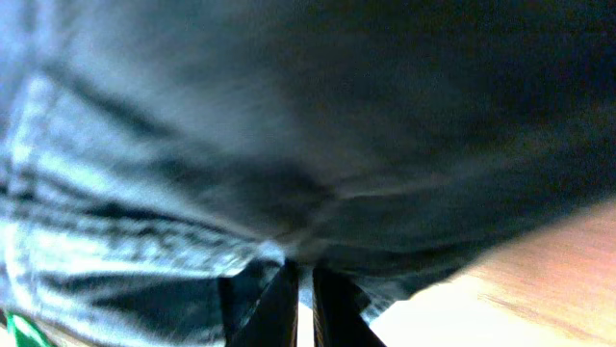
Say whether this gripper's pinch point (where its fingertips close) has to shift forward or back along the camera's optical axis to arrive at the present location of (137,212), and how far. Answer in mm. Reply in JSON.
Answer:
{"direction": "forward", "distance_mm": 20}

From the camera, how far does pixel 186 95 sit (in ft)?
0.245

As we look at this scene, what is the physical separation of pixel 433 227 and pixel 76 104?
0.104 metres

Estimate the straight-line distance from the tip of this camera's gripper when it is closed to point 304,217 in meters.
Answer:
0.025

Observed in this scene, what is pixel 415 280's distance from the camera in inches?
3.19

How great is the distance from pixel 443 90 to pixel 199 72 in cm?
5.0

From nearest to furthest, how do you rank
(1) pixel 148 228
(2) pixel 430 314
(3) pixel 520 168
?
(3) pixel 520 168, (2) pixel 430 314, (1) pixel 148 228

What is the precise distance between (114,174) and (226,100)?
0.062 m

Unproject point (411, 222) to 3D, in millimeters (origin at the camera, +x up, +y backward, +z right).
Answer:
(-12, -73, 25)

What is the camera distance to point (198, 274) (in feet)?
0.394

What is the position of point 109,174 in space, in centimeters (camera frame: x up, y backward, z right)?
(-0.1, -10.8, -6.8)

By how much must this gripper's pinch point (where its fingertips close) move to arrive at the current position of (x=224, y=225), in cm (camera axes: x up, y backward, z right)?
(1.8, -0.4, -2.5)

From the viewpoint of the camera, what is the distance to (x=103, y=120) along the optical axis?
9.1cm

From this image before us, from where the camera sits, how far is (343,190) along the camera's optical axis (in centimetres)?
7.6

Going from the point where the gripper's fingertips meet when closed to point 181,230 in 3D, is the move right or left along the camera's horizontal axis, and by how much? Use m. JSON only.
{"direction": "left", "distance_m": 0.043}

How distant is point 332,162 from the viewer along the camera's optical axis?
0.071m

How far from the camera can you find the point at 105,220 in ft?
0.401

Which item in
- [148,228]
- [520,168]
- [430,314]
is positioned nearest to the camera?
[520,168]

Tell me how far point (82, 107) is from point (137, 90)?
26 mm

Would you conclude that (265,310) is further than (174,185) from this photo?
No

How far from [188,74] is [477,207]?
69 mm

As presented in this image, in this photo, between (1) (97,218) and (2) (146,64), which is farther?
(1) (97,218)

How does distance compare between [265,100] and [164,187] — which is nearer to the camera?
[265,100]

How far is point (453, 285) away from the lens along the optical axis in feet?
0.252

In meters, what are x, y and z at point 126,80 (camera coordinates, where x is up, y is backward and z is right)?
(0.023, -0.079, -0.045)

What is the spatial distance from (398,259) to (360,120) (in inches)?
1.54

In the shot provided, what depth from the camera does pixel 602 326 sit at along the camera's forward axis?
0.066 m
